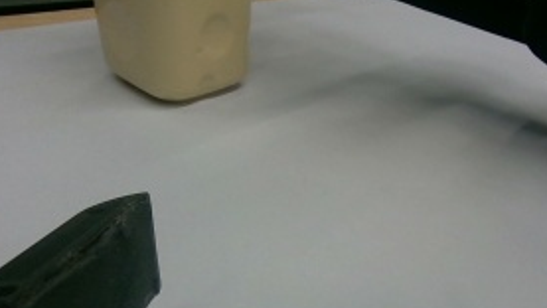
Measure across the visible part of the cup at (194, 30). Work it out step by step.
Real size ≈ 10.0 cm
Edge pixels: (99, 30), (249, 30)
Apparent size = 249 - 99 = 150 px
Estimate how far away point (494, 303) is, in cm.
19.7
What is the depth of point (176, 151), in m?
0.25
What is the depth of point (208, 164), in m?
0.25
